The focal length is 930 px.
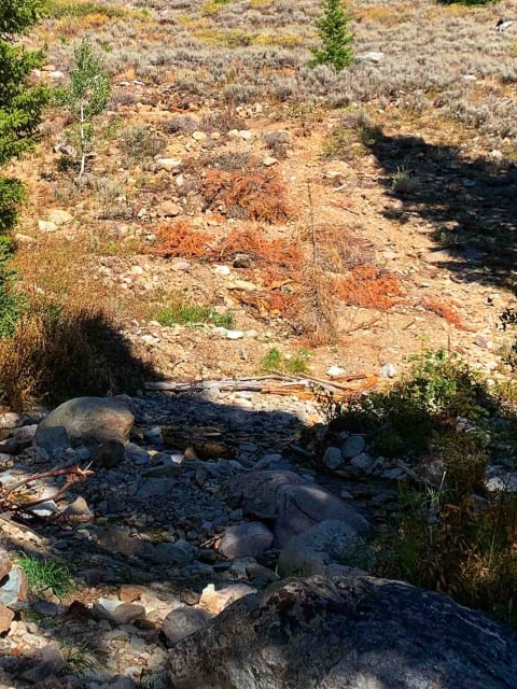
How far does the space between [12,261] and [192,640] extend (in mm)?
10238

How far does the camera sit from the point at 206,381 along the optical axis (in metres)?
12.1

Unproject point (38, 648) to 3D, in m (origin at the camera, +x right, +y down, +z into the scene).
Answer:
(-1.25, 1.68, 5.45)

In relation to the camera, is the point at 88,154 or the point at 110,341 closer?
the point at 110,341

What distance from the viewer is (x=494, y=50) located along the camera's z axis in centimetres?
2770

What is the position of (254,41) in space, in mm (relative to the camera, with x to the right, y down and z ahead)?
(-68, -9942, 29628)

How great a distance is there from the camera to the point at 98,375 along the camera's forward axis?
1143 centimetres

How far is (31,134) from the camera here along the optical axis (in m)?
14.8

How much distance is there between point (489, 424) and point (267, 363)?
3.38m

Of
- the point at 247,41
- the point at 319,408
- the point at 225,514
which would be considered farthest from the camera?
the point at 247,41

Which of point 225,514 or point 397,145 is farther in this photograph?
point 397,145

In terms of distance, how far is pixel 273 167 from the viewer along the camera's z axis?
65.4 feet

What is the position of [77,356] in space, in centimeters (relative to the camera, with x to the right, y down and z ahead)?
(-229, 15, 1166)

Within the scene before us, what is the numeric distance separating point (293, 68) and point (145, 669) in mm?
23281

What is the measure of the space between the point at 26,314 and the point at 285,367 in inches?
141

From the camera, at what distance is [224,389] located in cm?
1170

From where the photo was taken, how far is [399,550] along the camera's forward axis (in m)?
6.84

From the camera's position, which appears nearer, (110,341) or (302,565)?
(302,565)

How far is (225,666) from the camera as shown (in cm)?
488

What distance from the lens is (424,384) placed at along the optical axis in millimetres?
11239

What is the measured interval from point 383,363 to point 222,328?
242cm

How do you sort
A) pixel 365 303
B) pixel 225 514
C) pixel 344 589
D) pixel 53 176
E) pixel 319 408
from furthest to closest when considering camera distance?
pixel 53 176
pixel 365 303
pixel 319 408
pixel 225 514
pixel 344 589

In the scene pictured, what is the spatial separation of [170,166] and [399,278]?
624 cm
